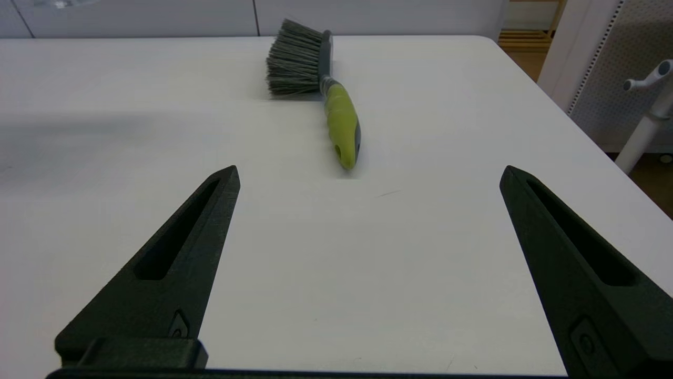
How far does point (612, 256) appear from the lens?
0.09 metres

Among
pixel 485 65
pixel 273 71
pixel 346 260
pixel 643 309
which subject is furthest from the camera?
pixel 485 65

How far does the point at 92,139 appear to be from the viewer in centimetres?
40.2

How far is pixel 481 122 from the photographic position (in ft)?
1.37

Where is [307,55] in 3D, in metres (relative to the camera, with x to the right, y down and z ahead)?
(-0.038, -0.174, 0.433)

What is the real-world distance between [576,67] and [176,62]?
3.820ft

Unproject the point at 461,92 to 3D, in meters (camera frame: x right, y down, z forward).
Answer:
(0.172, -0.136, 0.468)

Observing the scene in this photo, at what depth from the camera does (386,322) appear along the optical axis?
9.75 inches

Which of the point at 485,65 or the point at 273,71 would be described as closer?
the point at 273,71

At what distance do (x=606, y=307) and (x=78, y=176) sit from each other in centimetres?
43.8

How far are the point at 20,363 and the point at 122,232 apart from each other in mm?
110

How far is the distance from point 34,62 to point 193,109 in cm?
35.2

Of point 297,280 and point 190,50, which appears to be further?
point 190,50

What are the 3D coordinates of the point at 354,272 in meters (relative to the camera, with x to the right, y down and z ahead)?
(0.014, 0.065, 0.275)

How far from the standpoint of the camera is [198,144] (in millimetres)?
393

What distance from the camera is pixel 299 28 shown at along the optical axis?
1.488 ft

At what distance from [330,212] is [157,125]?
0.26m

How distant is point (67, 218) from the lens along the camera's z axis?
316mm

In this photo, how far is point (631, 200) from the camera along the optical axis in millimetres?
325

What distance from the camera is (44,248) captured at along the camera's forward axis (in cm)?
29.3

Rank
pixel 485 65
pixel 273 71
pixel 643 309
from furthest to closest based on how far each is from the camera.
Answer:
1. pixel 485 65
2. pixel 273 71
3. pixel 643 309

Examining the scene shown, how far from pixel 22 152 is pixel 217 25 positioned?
0.37 meters
